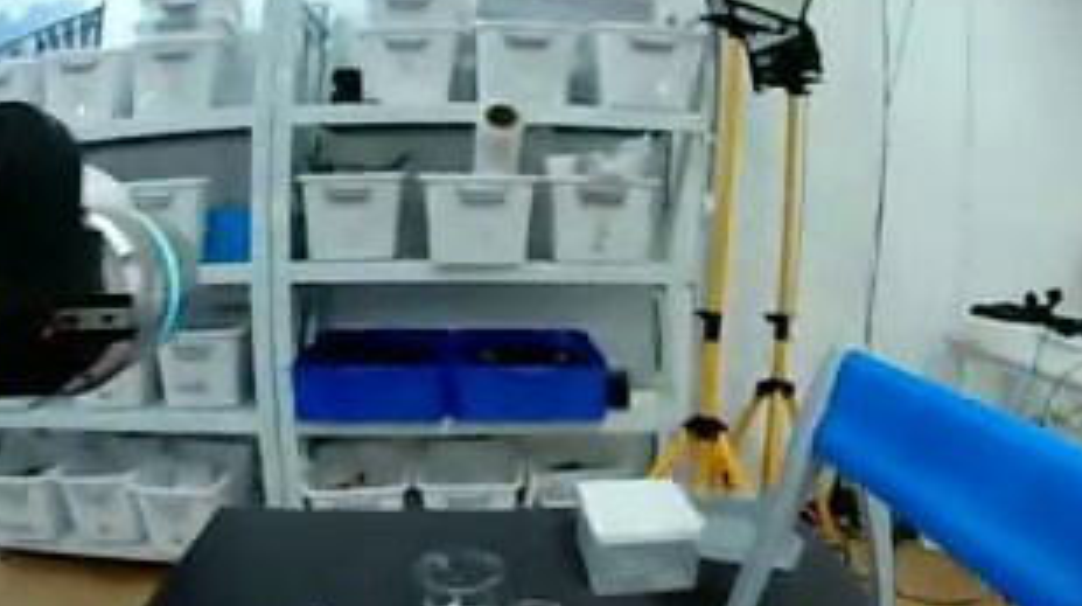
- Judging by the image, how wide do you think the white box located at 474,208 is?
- 0.26m
